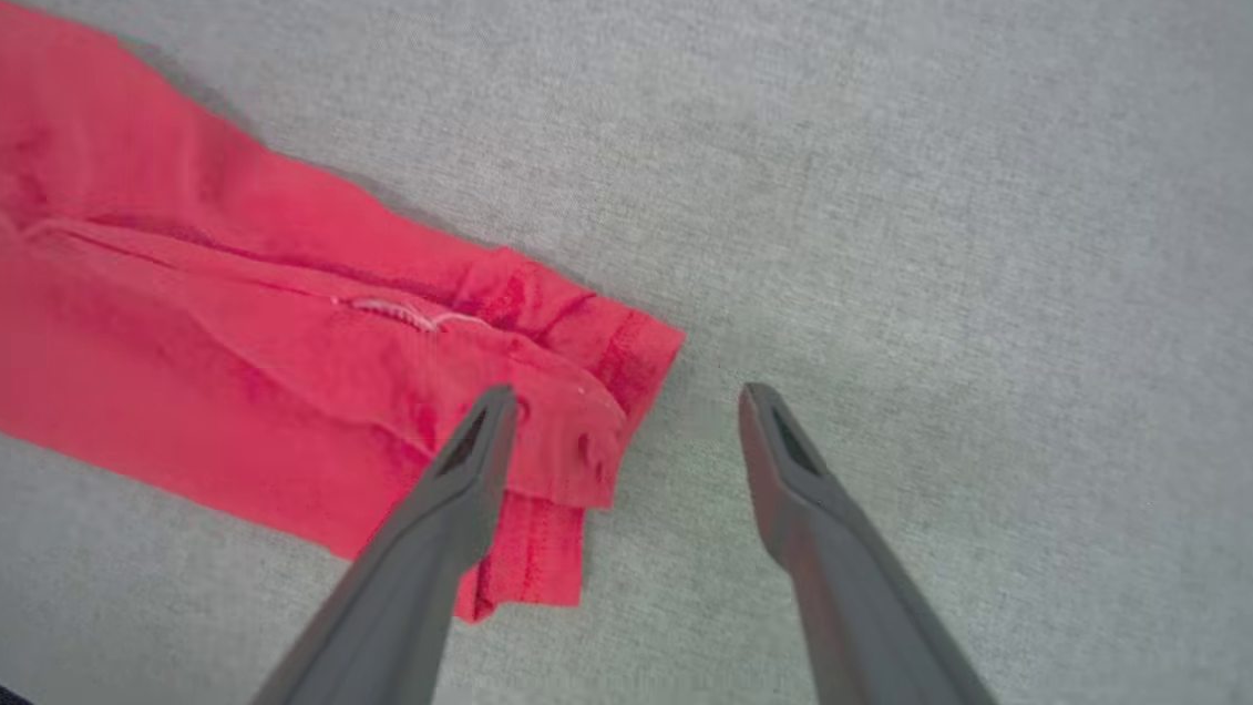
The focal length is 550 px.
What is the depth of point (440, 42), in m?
0.194
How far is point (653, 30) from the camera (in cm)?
19.4
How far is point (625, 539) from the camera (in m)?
0.169
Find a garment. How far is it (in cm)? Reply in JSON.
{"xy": [183, 313], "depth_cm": 16.8}
